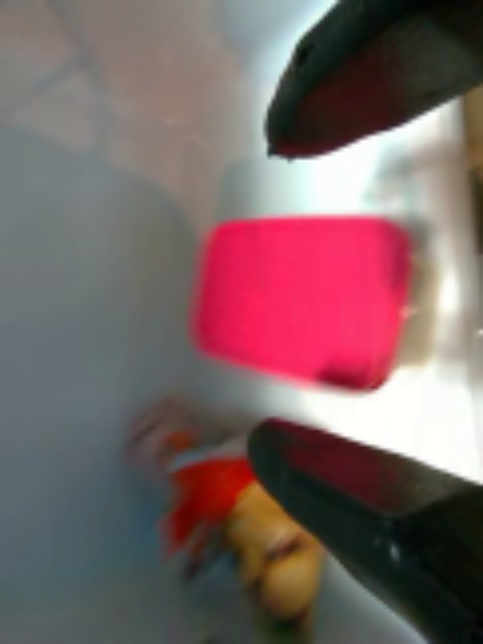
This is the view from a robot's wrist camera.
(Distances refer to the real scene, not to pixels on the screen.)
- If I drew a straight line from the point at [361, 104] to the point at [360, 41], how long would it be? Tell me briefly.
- 1.5 cm or so.
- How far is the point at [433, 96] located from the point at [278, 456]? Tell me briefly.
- Close to 7.4 cm.
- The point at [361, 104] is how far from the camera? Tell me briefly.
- It's 7.8 cm away.
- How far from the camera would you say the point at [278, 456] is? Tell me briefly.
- Approximately 8.0 cm.
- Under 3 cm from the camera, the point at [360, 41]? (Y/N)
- N
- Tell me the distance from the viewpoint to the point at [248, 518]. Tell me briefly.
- Roughly 18.3 cm.
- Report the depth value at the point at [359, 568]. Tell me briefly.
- Its depth is about 6.0 cm.
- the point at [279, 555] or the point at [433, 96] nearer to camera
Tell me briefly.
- It's the point at [433, 96].
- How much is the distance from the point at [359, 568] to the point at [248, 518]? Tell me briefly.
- About 13.4 cm apart.
